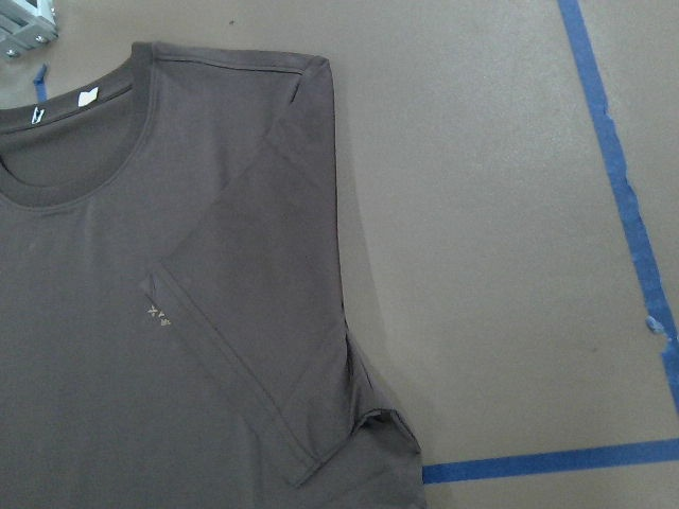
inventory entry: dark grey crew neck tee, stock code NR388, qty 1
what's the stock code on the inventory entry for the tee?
it's NR388

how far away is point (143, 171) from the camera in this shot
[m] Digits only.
0.363

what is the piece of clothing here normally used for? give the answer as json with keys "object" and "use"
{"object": "t-shirt", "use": "worn on the upper body"}

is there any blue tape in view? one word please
yes

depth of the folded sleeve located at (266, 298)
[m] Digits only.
0.315

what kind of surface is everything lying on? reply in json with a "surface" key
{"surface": "flat, plain beige-brown surface"}

